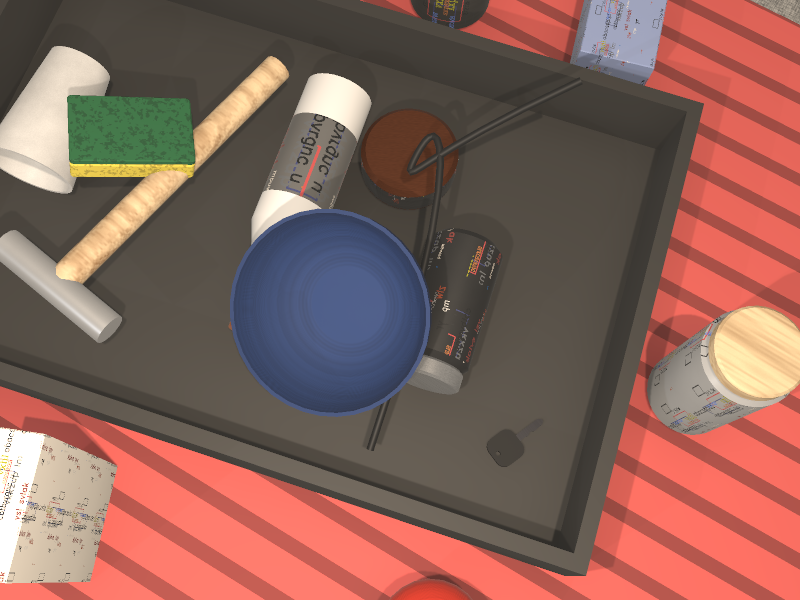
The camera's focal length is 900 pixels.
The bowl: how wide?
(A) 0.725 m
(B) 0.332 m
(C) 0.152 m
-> C
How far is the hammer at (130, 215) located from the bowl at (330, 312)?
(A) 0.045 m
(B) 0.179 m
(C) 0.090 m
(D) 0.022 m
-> B
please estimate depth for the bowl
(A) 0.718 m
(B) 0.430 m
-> A
